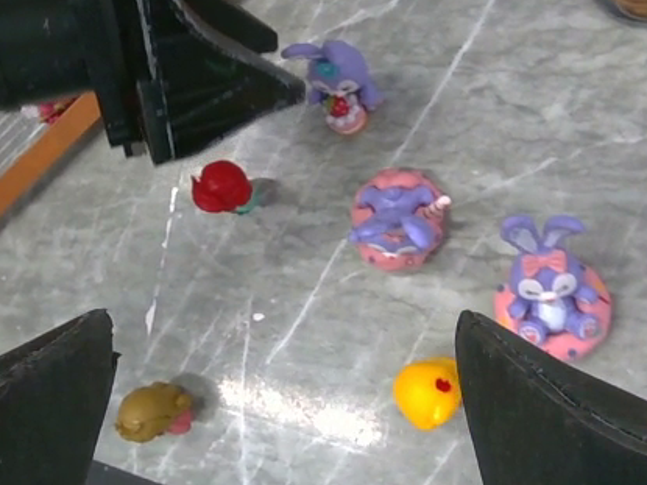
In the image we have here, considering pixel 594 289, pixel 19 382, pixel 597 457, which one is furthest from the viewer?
pixel 594 289

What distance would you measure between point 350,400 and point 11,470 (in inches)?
12.41

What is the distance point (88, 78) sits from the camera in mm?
255

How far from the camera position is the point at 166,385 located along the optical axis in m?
0.416

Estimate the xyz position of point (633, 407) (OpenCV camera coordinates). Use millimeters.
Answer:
(44, 24, 88)

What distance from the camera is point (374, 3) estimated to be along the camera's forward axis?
41.6cm

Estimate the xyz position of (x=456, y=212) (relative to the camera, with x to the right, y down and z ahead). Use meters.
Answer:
(0.083, -0.018, 0.386)

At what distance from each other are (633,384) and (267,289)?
0.231 m

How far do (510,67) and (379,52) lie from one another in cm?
8.6

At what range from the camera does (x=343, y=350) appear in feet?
1.316

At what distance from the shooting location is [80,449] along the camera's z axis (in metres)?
0.124

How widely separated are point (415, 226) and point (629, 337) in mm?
147

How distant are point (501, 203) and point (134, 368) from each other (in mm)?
285

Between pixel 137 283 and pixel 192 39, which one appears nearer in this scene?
pixel 192 39

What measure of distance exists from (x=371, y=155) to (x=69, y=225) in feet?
0.818

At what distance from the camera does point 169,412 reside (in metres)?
0.402

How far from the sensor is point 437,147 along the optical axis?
0.394 metres

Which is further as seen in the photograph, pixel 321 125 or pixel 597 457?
pixel 321 125

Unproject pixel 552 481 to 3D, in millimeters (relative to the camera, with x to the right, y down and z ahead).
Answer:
(34, 35, 91)

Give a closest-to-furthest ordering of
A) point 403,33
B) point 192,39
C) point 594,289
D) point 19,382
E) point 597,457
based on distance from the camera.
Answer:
1. point 597,457
2. point 19,382
3. point 192,39
4. point 594,289
5. point 403,33

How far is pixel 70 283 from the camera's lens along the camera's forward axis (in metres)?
0.476

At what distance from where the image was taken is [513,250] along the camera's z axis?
0.373m

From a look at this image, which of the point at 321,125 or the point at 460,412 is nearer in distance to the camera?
the point at 460,412
